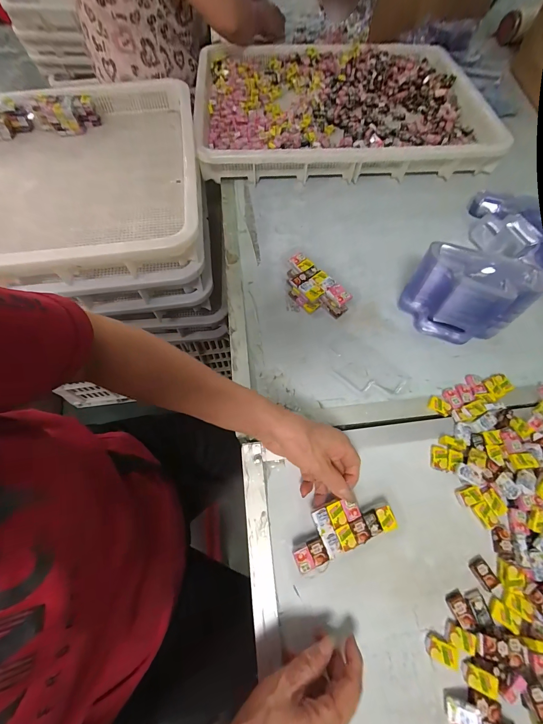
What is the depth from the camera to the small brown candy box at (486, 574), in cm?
31.0
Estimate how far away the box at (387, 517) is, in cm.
32.8
